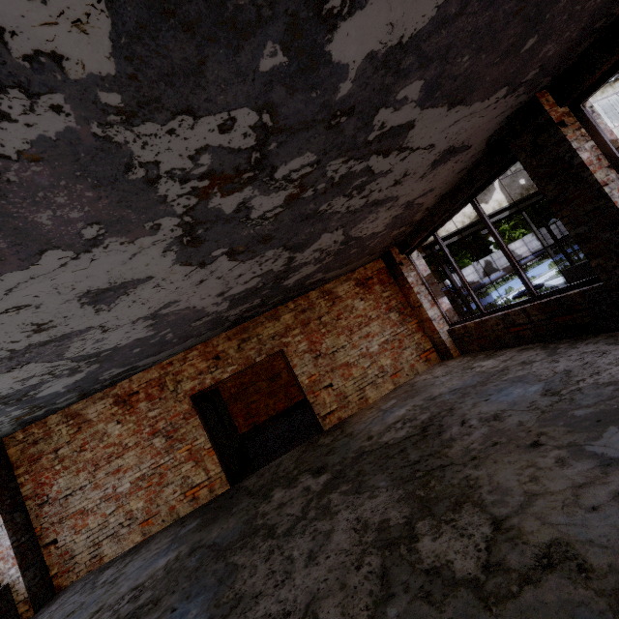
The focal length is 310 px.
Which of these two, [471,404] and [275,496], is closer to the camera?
[471,404]

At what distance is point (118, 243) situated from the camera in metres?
2.51

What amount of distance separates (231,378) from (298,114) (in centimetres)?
1513

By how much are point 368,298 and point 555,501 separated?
6399 mm

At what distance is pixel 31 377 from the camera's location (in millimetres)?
4203

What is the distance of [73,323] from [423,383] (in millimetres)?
6403

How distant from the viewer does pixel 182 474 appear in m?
6.75

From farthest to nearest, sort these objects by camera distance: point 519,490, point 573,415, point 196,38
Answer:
point 573,415, point 519,490, point 196,38

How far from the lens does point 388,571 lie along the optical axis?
2318mm

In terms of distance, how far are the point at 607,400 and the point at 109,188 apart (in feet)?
14.8

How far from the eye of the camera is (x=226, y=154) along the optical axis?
2.19 meters

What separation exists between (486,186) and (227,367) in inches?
253

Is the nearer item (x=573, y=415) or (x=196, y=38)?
(x=196, y=38)

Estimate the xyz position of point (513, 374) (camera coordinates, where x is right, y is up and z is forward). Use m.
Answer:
(3.11, -1.00, 4.73)

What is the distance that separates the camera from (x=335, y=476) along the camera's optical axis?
14.8 ft

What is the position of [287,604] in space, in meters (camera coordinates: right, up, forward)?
(-0.18, -2.40, 2.51)

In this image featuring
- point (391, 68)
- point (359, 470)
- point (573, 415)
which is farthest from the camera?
point (359, 470)

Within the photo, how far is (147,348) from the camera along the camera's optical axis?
18.5 feet

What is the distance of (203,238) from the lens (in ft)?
10.1

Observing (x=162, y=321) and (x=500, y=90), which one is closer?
(x=500, y=90)

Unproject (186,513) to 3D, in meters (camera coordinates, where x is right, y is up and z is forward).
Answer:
(-2.63, -4.34, 6.59)

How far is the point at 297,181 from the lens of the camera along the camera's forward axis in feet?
9.73

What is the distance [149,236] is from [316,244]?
276cm
